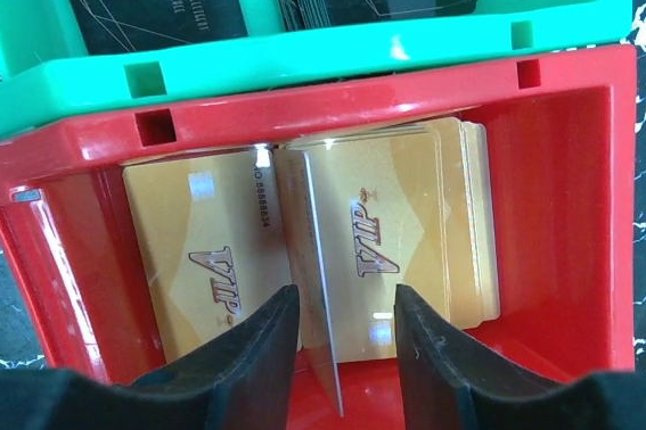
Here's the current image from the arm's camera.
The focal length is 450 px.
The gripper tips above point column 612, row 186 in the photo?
No.
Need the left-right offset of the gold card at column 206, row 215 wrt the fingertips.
Left: 1.9 inches.
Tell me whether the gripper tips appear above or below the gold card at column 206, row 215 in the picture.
Below.
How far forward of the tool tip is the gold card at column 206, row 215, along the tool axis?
1.0 inches.
